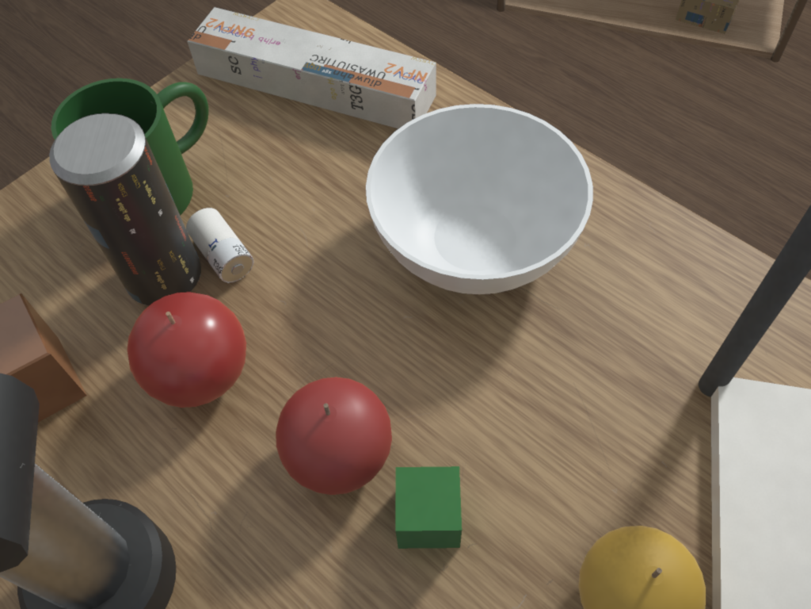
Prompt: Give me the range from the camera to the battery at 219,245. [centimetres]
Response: 53.3 cm.

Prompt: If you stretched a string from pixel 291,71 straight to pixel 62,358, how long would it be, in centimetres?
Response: 27.6 cm.

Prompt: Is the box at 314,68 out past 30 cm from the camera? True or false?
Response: True.

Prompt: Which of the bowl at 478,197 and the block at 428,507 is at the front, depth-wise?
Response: The block.

